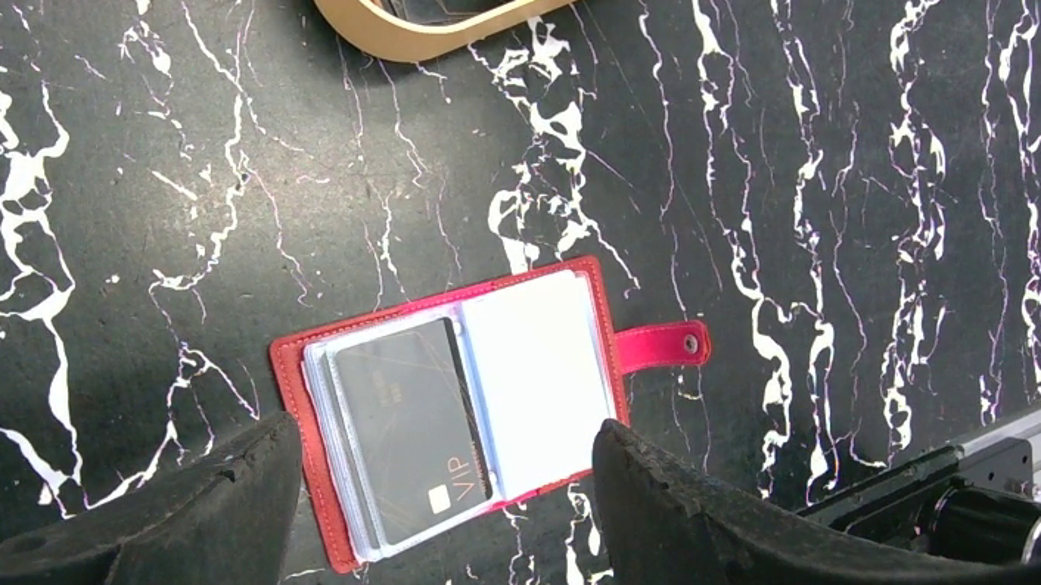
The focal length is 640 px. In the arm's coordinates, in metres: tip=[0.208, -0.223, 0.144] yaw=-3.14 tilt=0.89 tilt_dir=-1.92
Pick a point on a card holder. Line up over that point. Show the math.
Card holder: at (450, 392)
Where the gripper would land: (335, 384)
Gap right in the picture ≈ 0.051 m
Gap up in the picture ≈ -0.006 m
Picture right, in the arm's axes = (cos(yaw), sin(yaw)) = (cos(-3.14), sin(-3.14)) = (-1.000, -0.002)
Picture up, in the arm's axes = (-sin(yaw), cos(yaw)) = (0.002, -1.000)
Move = gap right × picture right + gap up × picture up = 0.051 × (-1.000, -0.002) + (-0.006) × (0.002, -1.000) = (-0.051, 0.006) m
New position = tip + move = (0.208, -0.223) + (-0.051, 0.006) = (0.157, -0.217) m
Distance to move = √((-0.051)² + 0.006²) = 0.051 m
Lined up before moving (within 0.02 m)? 0.051 ≥ 0.02, so no
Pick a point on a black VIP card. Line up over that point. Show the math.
Black VIP card: at (398, 372)
Where the gripper would land: (335, 384)
Gap right in the picture ≈ 0.027 m
Gap up in the picture ≈ 0.004 m
Picture right, in the arm's axes = (cos(yaw), sin(yaw)) = (cos(-3.14), sin(-3.14)) = (-1.000, -0.002)
Picture up, in the arm's axes = (-sin(yaw), cos(yaw)) = (0.002, -1.000)
Move = gap right × picture right + gap up × picture up = 0.027 × (-1.000, -0.002) + 0.004 × (0.002, -1.000) = (-0.027, -0.004) m
New position = tip + move = (0.208, -0.223) + (-0.027, -0.004) = (0.181, -0.227) m
Distance to move = √((-0.027)² + (-0.004)²) = 0.027 m
Lined up before moving (within 0.02 m)? 0.027 ≥ 0.02, so no
